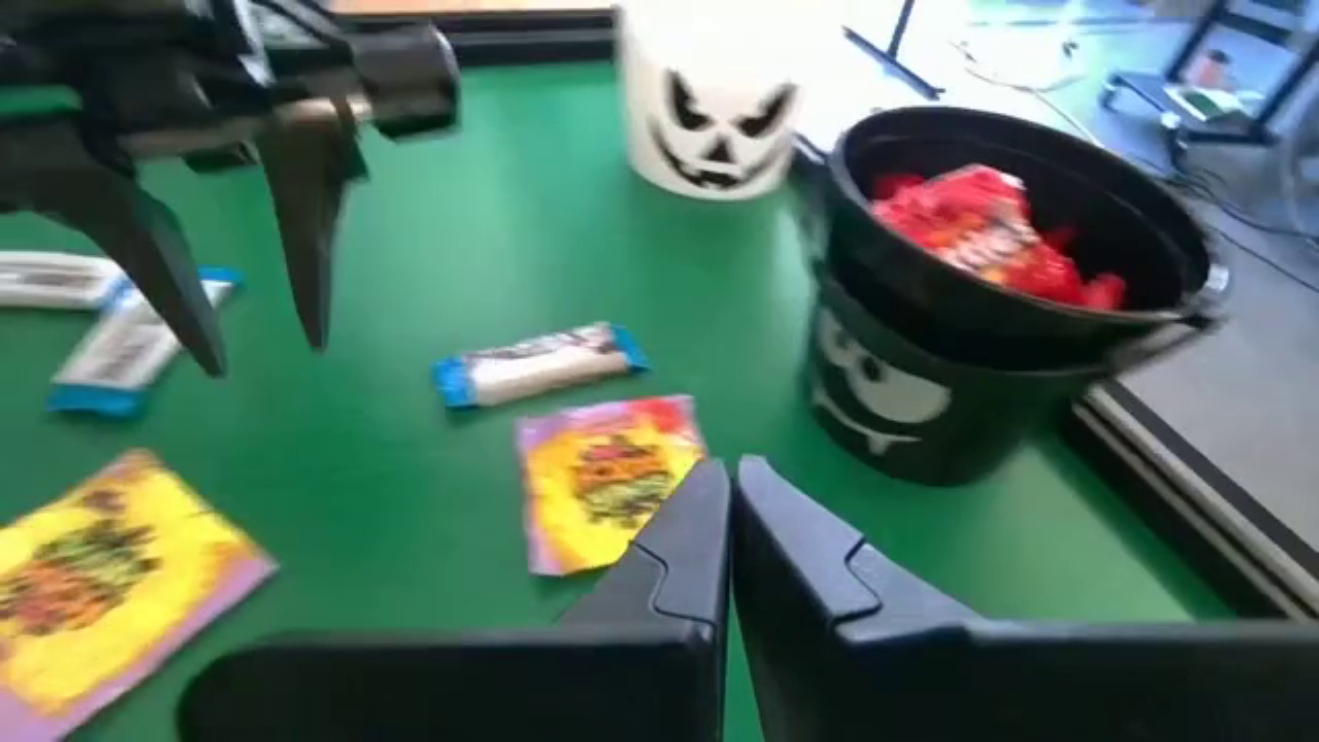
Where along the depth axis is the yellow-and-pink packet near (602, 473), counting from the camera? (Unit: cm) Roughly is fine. 27 centimetres or so.
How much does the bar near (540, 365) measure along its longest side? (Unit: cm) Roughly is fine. About 9 centimetres, I think.
